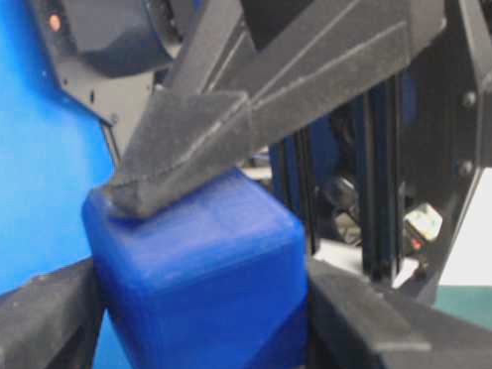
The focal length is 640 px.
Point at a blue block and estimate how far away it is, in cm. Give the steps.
Position in the image: (205, 282)
Edges: (111, 309), (303, 262)
Apparent size = √((303 − 111)² + (309 − 262)²) = 198 px
Actual size ≈ 4.0 cm
Distance from the camera = focal length × actual size / apparent size = 640 × 4.0 / 198 = 12.9 cm
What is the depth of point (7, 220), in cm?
48.2
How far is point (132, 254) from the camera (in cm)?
12.3
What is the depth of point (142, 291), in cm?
11.7
